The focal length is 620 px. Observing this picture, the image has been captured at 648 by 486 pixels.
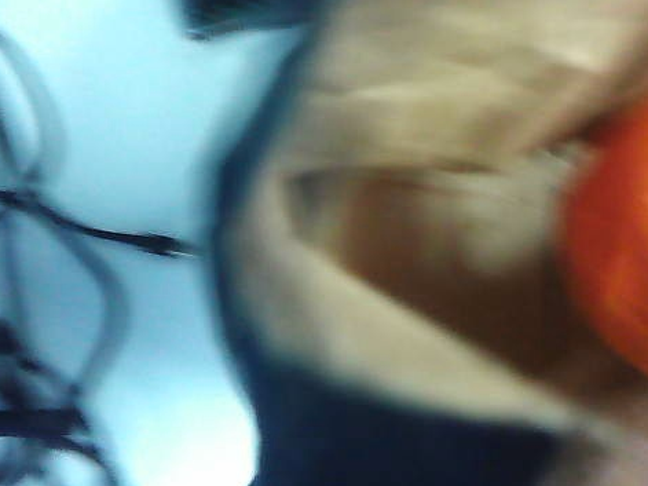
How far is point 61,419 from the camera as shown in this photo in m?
0.318

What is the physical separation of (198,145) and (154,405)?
13.9cm

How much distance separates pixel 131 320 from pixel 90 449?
0.216ft

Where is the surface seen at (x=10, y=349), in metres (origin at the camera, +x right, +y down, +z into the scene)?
(-0.157, 0.053, 0.326)

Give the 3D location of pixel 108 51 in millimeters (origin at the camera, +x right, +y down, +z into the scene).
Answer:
(-119, -105, 350)

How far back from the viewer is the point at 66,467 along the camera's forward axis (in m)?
0.320

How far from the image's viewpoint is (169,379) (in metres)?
0.329

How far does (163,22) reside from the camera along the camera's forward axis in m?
0.353

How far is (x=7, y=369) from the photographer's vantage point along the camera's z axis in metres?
0.324

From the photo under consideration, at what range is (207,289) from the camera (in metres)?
0.336

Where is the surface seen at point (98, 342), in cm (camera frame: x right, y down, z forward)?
(-11.6, 5.1, 33.1)

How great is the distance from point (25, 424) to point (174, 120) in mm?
170

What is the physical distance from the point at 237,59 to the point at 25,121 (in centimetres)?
11.7

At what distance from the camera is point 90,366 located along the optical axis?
0.329 metres

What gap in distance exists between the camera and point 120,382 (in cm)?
32.8

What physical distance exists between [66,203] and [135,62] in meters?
0.085

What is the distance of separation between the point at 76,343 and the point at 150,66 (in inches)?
6.04

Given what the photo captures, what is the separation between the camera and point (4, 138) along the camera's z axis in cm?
34.3
